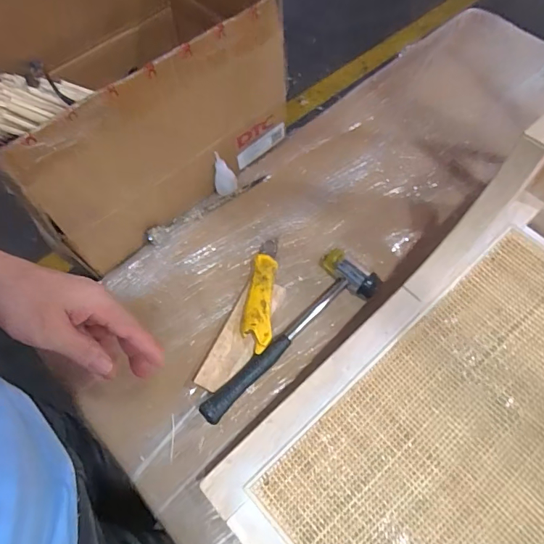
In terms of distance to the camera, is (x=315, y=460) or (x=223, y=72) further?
(x=223, y=72)

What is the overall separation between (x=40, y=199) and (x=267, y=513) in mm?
433

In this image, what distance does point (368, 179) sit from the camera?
2.230ft

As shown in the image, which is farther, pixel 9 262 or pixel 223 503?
pixel 223 503

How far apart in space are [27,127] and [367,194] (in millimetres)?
459

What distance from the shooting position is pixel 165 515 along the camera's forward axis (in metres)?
0.505

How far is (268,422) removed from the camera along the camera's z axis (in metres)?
0.500

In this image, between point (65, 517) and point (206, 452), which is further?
point (206, 452)

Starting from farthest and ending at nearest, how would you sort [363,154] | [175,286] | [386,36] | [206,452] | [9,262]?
[386,36], [363,154], [175,286], [206,452], [9,262]

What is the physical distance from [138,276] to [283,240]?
215 mm

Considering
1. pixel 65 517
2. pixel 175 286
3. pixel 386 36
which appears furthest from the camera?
pixel 386 36

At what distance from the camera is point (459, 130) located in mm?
708

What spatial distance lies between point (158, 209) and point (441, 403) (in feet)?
1.472

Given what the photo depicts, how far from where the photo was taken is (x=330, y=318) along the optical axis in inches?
23.18

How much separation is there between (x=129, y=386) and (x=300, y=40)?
1731 mm

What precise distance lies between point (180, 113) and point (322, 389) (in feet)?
1.262

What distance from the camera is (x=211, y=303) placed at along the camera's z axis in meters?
0.602

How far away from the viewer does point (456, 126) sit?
71.5 cm

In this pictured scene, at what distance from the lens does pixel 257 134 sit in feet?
2.190

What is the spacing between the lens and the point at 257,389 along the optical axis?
1.787 ft

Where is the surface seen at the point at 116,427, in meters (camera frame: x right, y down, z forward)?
(-0.200, 0.200, 0.556)

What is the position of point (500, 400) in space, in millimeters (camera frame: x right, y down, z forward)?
(249, 140, 470)

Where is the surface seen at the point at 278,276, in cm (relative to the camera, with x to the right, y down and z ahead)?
(1.0, 0.7, 61.6)
